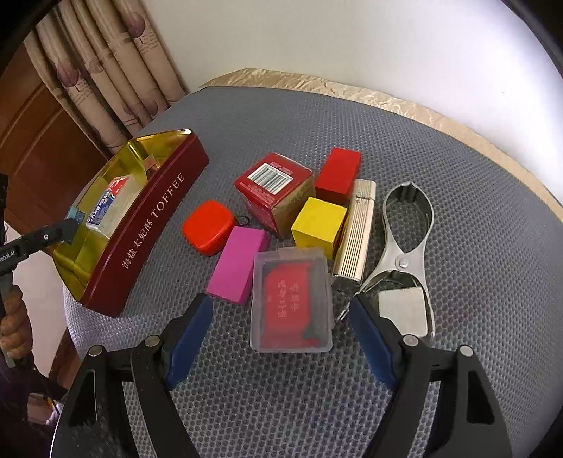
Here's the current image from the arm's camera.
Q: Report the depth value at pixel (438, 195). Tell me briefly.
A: By my estimate, pixel (438, 195) is 16.6 cm from the camera.
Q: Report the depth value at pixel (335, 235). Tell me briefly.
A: By my estimate, pixel (335, 235) is 13.8 cm from the camera.
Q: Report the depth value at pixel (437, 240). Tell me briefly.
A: By my estimate, pixel (437, 240) is 14.5 cm from the camera.
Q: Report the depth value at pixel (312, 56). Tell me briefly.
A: By my estimate, pixel (312, 56) is 32.5 cm from the camera.
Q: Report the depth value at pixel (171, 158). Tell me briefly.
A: By my estimate, pixel (171, 158) is 20.9 cm from the camera.
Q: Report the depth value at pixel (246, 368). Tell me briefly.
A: By my estimate, pixel (246, 368) is 13.0 cm from the camera.
